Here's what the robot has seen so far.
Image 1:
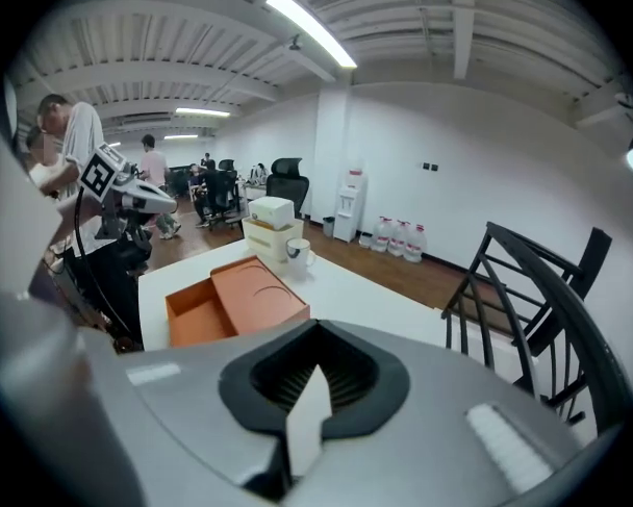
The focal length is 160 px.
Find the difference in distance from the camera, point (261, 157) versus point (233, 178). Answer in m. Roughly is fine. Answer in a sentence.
The gap is 0.7 meters.
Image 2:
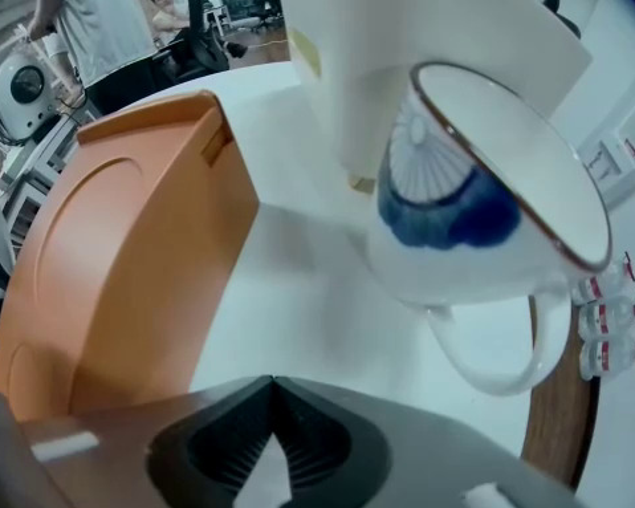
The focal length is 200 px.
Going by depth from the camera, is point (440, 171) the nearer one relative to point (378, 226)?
Yes
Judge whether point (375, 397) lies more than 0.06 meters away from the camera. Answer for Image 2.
Yes
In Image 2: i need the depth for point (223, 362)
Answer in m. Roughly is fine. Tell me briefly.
0.1 meters or so.
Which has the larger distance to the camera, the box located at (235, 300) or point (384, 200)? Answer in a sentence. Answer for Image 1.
Point (384, 200) is farther.
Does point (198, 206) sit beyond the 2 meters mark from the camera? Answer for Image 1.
Yes
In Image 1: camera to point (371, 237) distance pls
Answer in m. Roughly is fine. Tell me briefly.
About 2.3 meters.
